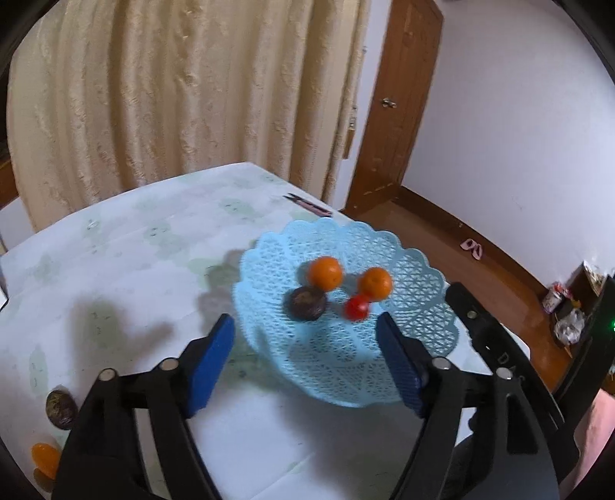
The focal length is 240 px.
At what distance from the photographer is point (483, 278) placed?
1640 mm

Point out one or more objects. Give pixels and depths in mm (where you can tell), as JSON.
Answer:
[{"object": "small red tomato", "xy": [356, 307], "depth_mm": 228}, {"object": "dark round fruit", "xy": [308, 304], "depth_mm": 220}, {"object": "light blue lattice basket", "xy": [346, 389], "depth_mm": 155}, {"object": "pale patterned tablecloth", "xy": [146, 277], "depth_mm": 239}, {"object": "small dark clip", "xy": [308, 204], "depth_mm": 417}, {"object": "orange fruit", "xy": [45, 458]}]

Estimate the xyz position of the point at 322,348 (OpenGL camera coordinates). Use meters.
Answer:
(0.016, -0.090, -0.212)

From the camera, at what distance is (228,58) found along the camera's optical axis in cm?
50.7

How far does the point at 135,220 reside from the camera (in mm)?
313

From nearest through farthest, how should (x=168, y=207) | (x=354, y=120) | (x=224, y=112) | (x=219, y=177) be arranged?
(x=168, y=207) < (x=219, y=177) < (x=224, y=112) < (x=354, y=120)

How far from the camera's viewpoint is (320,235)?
28.4 centimetres

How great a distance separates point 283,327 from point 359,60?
38.76 inches

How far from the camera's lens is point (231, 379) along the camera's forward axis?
176mm

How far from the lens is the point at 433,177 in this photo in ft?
6.60

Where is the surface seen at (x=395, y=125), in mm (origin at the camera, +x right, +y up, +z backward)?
(701, 991, -1552)

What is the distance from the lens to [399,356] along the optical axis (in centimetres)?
8.1

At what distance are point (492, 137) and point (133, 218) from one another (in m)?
2.45

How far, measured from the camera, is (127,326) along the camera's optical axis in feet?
0.61

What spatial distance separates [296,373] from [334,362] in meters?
0.06

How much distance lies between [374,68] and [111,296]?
151.3 cm

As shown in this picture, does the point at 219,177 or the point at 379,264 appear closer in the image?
the point at 379,264

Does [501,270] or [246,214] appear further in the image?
[501,270]
